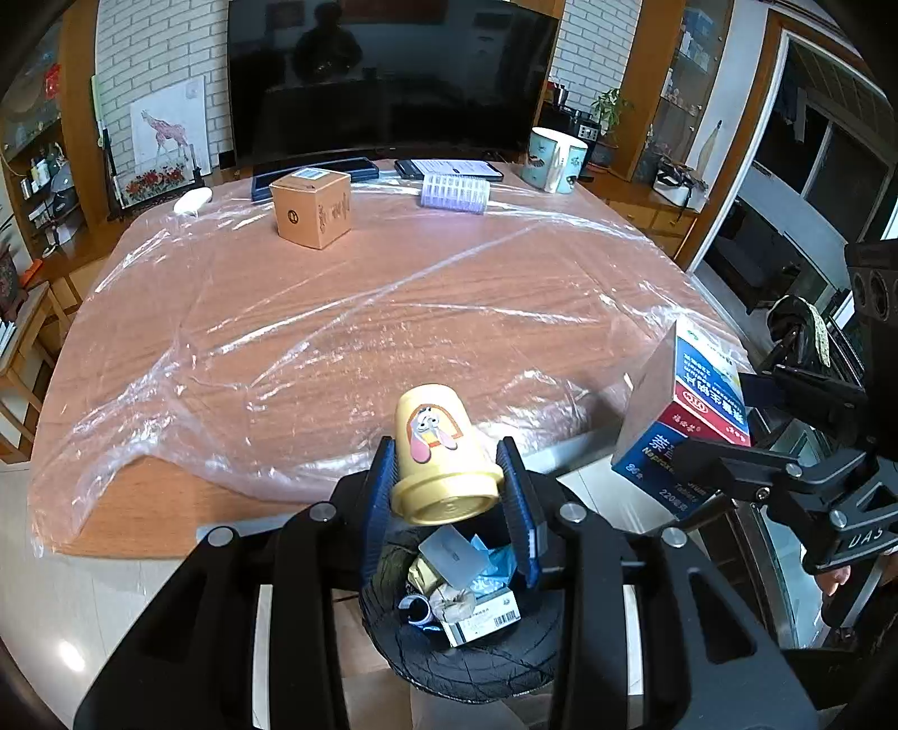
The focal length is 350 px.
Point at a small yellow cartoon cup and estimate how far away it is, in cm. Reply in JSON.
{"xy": [438, 450], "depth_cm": 9.9}
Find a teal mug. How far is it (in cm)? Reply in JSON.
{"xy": [556, 160], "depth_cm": 39.1}
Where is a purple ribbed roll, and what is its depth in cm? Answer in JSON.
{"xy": [455, 194], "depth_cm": 33.3}
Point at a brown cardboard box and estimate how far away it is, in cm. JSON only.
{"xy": [312, 208], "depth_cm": 24.7}
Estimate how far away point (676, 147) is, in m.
1.653
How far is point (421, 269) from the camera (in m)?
0.274
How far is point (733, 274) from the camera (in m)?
2.013
